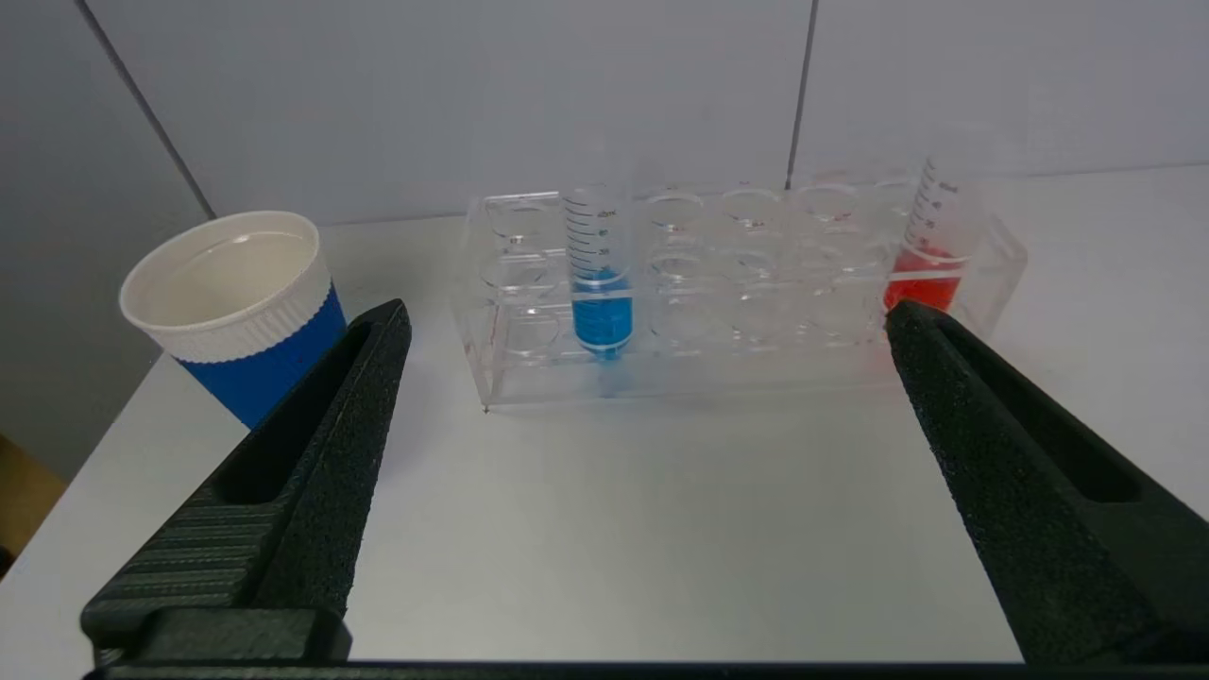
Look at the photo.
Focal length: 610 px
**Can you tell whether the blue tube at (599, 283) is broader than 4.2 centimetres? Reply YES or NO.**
NO

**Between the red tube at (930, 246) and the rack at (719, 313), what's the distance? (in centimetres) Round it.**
Straight line: 11 centimetres.

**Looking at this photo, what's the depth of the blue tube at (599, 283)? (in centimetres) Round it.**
Roughly 26 centimetres from the viewpoint.

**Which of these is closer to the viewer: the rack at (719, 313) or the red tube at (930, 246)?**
Going with the red tube.

